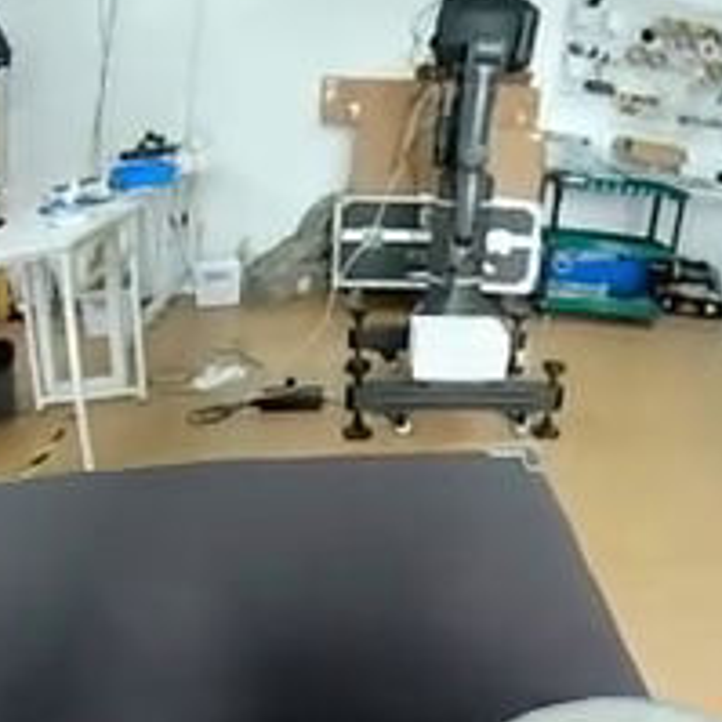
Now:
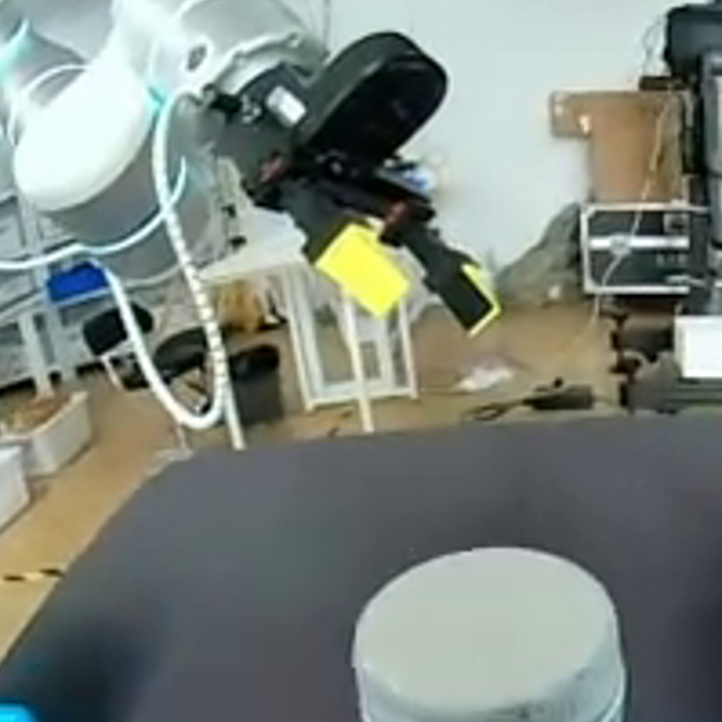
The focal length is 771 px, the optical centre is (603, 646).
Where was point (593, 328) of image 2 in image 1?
[331, 324]
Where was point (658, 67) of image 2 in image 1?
[426, 54]
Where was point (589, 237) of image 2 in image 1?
[342, 229]
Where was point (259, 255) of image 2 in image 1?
out of view
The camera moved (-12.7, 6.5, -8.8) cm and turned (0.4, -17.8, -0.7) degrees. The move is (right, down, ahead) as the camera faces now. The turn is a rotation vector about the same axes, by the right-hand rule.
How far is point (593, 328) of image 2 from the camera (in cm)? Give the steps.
Match in image 1: (331, 324)
Lens distortion: too large to triangulate
Depth ≈ 328.0 cm
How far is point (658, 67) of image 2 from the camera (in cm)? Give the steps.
Match in image 1: (426, 54)
Lens distortion: too large to triangulate
Depth ≈ 312.5 cm
